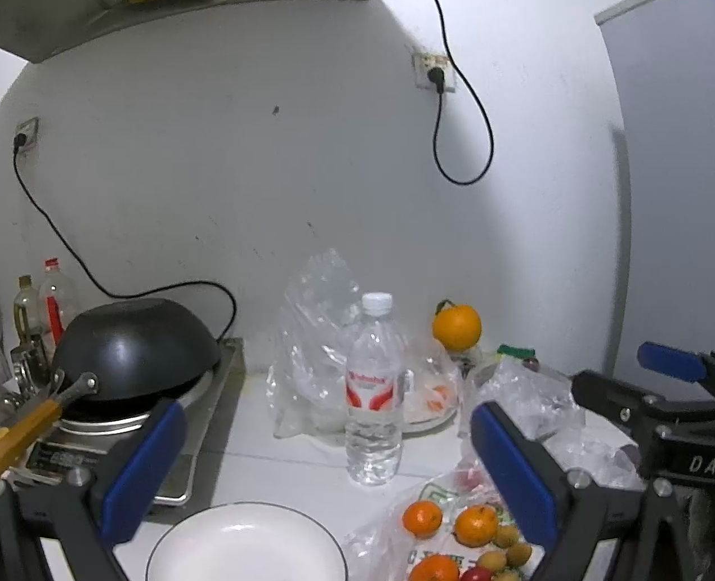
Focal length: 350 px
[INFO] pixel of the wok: (137, 349)
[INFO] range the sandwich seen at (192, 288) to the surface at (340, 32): not visible
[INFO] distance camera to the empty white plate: 22.0 centimeters
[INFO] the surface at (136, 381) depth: 37.4 centimeters
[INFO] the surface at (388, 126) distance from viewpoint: 64.0 centimeters
